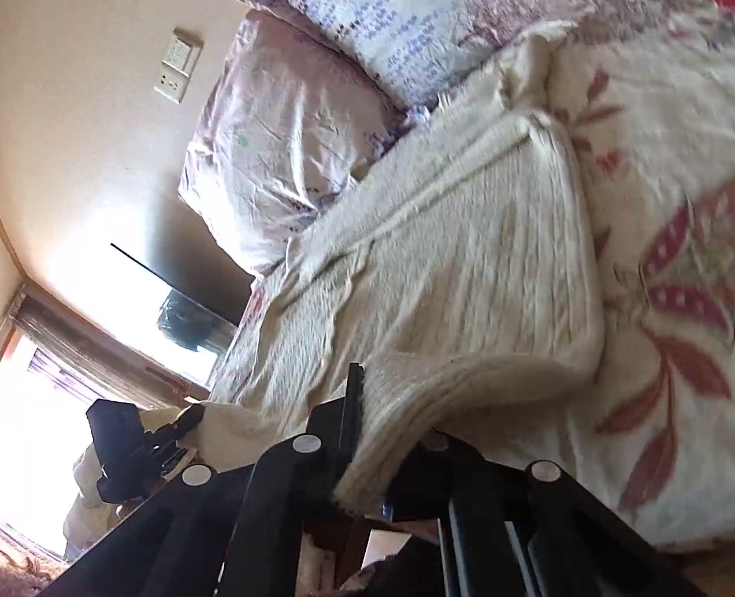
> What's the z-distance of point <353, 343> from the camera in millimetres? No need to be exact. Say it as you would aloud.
two hundred sixty-eight millimetres
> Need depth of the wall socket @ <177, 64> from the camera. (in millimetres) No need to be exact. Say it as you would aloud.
five hundred fifty millimetres
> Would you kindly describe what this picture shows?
A black gripper holds part of a cream knitted garment that is laid out on a bed with floral bedding and pillows, near a bright window.
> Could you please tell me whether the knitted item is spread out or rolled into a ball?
It is spread out, with part of it lifted by the gripper.
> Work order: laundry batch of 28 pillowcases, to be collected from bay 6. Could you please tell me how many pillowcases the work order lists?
28 pillowcases.
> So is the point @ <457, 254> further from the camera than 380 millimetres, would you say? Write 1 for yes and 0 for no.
0
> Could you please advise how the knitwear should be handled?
Gently, without pulling or snagging the knit.
